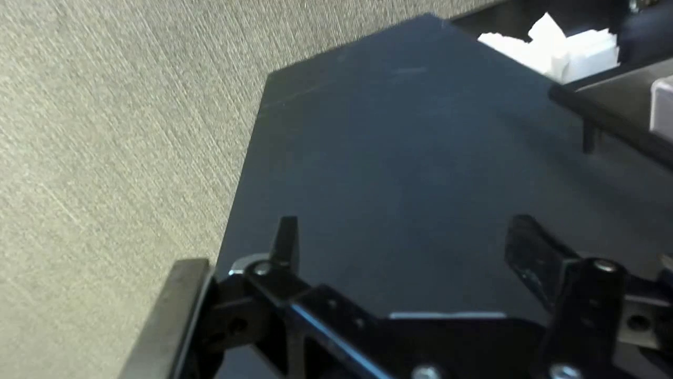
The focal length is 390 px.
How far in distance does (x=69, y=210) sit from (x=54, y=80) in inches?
13.39

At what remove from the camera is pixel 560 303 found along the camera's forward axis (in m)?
0.093

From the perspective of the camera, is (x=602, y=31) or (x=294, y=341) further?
(x=602, y=31)

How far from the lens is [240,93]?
824 millimetres

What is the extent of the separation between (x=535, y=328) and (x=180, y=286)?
91mm

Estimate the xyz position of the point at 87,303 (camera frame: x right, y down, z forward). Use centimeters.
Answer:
(-73.7, 33.7, 114.7)

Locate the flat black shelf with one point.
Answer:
[623, 95]

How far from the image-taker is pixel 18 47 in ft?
2.471

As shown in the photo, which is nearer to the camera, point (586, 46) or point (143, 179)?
point (586, 46)

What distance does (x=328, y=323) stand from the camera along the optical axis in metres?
0.085

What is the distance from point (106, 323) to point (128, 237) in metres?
0.376

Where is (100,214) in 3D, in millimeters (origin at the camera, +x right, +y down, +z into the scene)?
(-598, 62, 980)

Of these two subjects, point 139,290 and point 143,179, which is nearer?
point 143,179

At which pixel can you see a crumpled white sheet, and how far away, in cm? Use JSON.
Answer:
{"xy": [557, 55], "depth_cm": 56.4}

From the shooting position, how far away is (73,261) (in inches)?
41.57

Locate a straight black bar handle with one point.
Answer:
(612, 123)

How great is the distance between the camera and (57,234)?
1.005 m

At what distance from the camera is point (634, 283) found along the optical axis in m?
0.115

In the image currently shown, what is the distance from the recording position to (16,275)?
1073mm
